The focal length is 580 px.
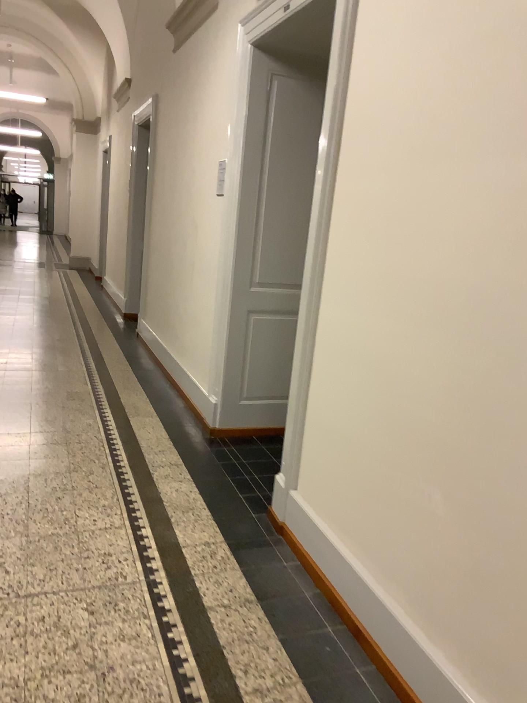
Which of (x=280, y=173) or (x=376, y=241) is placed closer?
(x=376, y=241)

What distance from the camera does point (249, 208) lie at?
3482 mm

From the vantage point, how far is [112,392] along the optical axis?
14.5ft

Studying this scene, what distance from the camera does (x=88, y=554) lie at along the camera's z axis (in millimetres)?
2326

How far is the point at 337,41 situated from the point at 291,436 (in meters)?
1.69

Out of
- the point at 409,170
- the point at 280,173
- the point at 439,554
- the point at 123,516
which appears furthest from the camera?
the point at 280,173

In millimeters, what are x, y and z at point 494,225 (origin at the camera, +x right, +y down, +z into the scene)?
(606, -310, 1524)

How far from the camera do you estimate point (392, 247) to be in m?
1.98

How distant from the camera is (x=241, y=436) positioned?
3.77 m

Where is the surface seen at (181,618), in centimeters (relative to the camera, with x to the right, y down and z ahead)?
(-28, 95, 203)

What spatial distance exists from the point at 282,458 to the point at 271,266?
1.36 meters

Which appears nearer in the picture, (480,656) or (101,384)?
(480,656)

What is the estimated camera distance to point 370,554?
6.76 ft

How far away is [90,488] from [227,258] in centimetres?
152

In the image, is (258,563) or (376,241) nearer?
(376,241)

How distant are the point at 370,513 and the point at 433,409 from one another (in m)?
0.53

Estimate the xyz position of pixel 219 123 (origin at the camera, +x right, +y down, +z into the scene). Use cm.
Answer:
(-30, -152, 402)

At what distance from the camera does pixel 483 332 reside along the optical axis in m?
1.55

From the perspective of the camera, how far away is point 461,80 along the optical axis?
166 cm

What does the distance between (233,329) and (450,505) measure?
82.3 inches

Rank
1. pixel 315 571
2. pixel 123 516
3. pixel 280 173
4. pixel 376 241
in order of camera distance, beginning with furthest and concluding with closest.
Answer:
1. pixel 280 173
2. pixel 123 516
3. pixel 315 571
4. pixel 376 241

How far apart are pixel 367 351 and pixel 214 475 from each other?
142cm

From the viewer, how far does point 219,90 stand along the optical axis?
3992mm
